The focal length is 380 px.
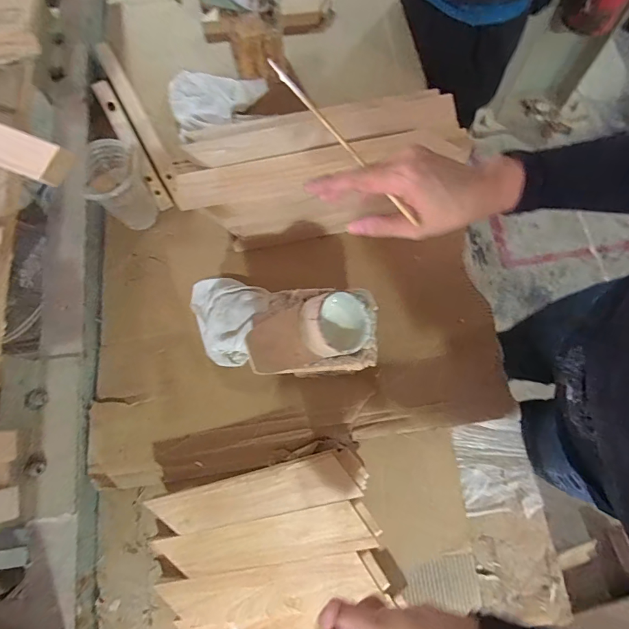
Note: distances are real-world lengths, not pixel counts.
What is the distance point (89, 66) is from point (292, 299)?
73.5 centimetres

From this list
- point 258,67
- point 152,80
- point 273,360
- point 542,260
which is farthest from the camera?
point 542,260

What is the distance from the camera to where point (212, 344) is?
0.65 metres

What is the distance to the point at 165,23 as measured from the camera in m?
0.92

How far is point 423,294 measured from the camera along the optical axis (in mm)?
688

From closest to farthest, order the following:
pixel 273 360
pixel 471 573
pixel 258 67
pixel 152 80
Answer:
pixel 273 360 < pixel 471 573 < pixel 258 67 < pixel 152 80

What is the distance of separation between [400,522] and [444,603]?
118 millimetres

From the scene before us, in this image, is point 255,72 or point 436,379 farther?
point 255,72

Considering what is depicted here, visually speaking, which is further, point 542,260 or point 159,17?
point 542,260

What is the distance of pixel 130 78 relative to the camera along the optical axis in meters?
0.85

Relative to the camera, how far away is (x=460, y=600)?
0.56 m

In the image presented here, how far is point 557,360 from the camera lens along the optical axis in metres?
0.47

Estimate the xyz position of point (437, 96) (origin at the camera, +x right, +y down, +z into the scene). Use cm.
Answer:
(19.5, -34.6, 61.2)

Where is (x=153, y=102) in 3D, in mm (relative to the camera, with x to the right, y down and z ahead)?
(-357, -471, 853)

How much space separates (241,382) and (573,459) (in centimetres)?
48.2

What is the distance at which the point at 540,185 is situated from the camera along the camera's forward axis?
0.34 metres

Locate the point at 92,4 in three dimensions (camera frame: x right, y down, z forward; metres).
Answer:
(-0.500, -0.698, 0.866)

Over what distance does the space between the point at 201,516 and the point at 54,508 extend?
0.24 m

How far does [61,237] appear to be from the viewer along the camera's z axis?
706 mm

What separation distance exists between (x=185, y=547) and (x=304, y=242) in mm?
516

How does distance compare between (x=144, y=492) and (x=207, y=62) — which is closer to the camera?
(x=144, y=492)

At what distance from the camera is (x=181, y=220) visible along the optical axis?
0.75 meters

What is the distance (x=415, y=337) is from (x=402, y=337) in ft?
0.08
